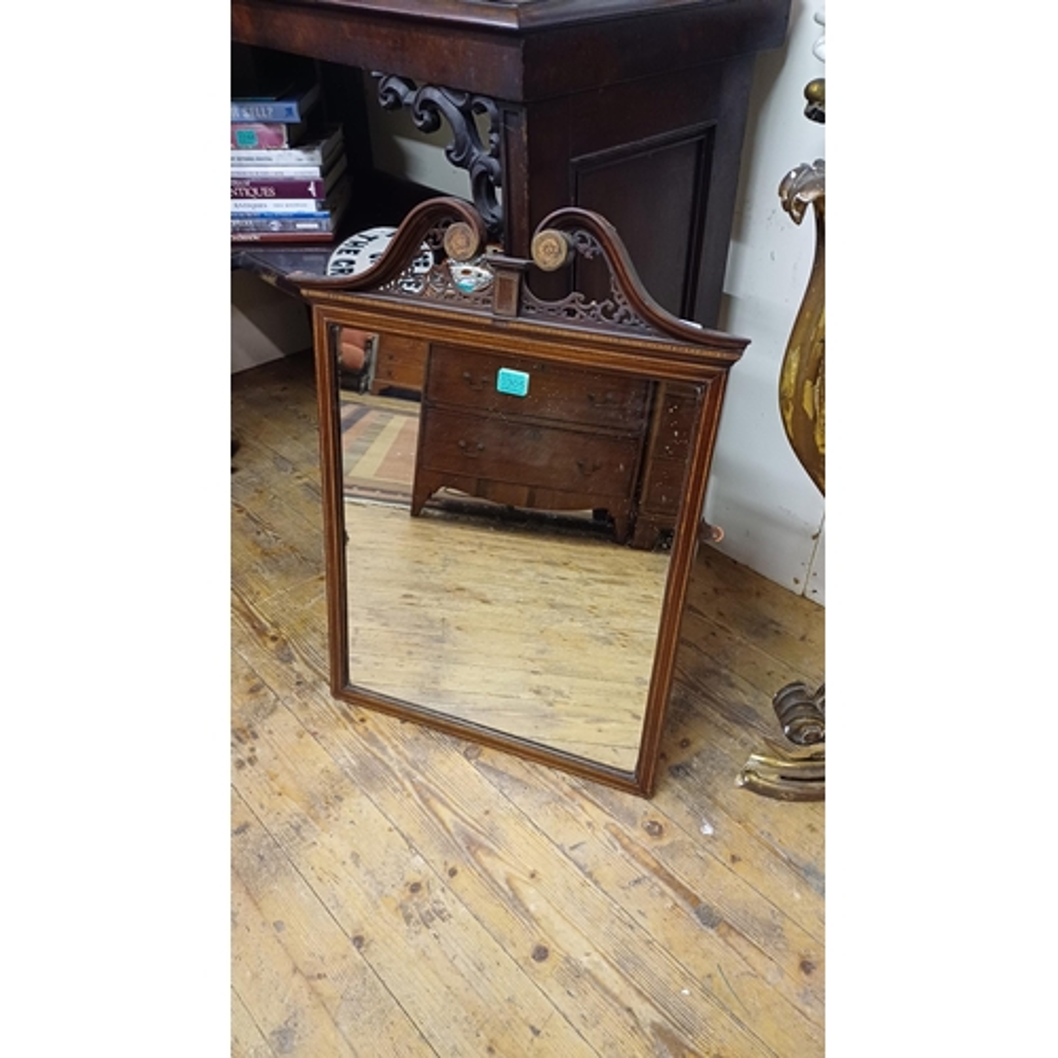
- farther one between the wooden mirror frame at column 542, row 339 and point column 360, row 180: point column 360, row 180
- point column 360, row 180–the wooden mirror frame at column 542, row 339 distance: 3 ft
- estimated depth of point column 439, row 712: 6 ft
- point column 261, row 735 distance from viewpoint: 6 ft
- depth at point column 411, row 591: 6 ft
